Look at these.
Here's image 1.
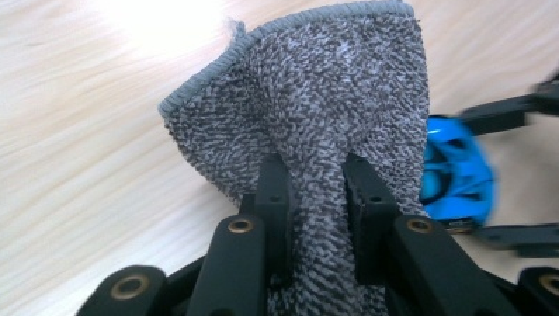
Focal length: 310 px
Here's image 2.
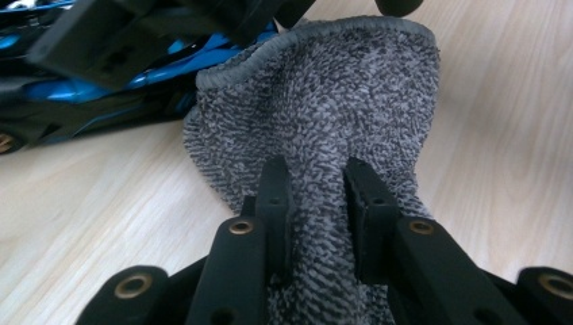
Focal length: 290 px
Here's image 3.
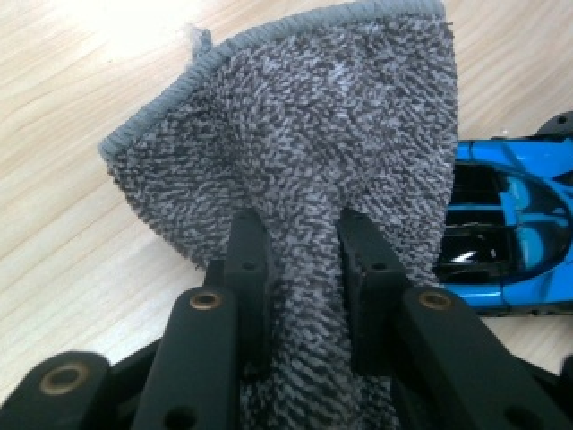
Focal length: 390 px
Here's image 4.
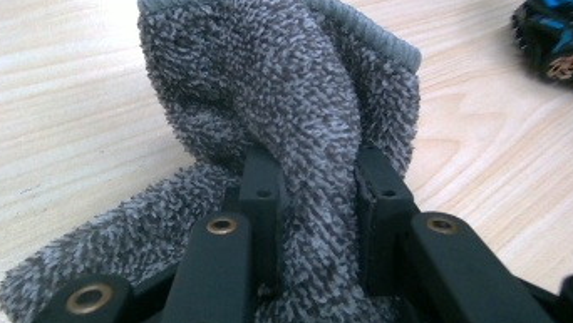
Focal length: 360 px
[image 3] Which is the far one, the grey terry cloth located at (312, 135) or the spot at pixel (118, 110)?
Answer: spot at pixel (118, 110)
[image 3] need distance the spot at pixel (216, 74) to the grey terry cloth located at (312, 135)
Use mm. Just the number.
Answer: 26
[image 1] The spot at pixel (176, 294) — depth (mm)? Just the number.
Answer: 62
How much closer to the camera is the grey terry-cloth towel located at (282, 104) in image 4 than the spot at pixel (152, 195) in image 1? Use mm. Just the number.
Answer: 79
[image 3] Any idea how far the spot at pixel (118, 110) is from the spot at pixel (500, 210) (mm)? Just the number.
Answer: 156
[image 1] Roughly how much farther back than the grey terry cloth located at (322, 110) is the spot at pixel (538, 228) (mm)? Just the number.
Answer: 66
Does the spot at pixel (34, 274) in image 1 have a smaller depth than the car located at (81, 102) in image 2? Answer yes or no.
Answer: no
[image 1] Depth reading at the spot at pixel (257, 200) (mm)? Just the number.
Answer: 73
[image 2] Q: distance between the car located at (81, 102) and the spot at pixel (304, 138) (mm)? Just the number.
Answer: 84
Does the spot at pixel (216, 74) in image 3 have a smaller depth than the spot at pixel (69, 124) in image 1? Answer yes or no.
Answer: yes
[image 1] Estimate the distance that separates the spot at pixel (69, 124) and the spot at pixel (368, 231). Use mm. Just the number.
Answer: 184
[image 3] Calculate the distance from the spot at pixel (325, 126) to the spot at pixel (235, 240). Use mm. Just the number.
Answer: 33
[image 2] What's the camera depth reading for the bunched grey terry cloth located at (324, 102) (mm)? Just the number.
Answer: 83
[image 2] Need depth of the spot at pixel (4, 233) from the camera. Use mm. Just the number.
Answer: 105
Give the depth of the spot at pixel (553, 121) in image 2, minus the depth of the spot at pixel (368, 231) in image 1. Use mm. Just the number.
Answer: 107
